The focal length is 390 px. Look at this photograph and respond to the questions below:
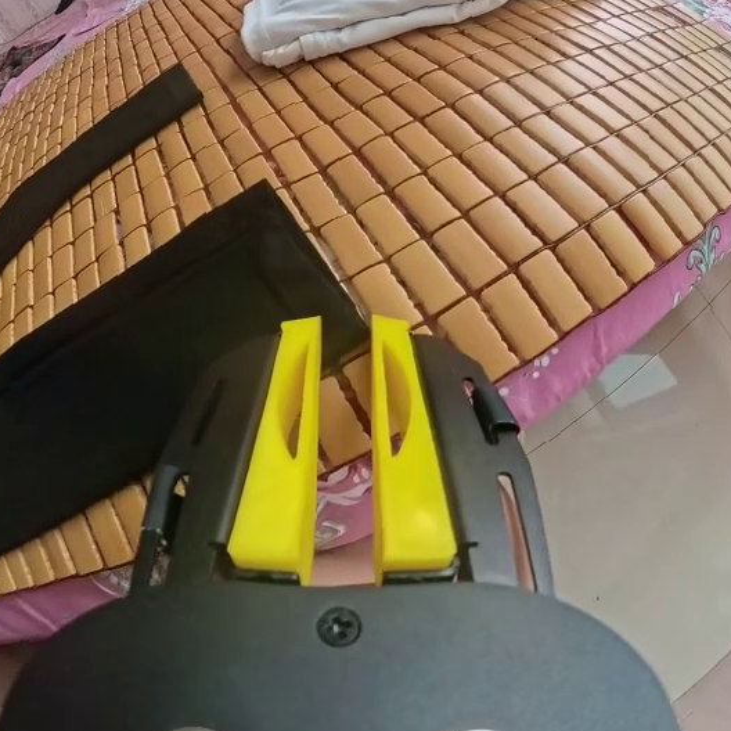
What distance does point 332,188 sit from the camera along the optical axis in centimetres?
21.7

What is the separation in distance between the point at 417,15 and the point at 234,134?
0.186 metres

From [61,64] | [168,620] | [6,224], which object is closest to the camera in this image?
[168,620]

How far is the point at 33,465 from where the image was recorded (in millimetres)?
192

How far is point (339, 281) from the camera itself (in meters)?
0.198

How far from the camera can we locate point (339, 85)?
0.799ft

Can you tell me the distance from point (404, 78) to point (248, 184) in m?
0.142

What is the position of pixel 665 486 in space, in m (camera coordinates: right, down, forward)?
(0.551, 0.237, 0.580)

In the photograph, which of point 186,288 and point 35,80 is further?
point 35,80

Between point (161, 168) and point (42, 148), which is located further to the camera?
point (42, 148)

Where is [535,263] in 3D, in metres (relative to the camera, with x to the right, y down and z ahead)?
(0.086, -0.049, 0.180)

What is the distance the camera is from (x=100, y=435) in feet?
0.631

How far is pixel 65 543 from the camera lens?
0.594 ft

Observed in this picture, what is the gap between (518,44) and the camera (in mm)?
230

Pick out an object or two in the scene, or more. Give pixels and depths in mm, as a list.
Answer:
- mat (506, 170): 197 mm

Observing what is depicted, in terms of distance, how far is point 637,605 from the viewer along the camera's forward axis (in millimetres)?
531

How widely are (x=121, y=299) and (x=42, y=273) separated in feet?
0.386

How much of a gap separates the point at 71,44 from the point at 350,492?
3.211ft
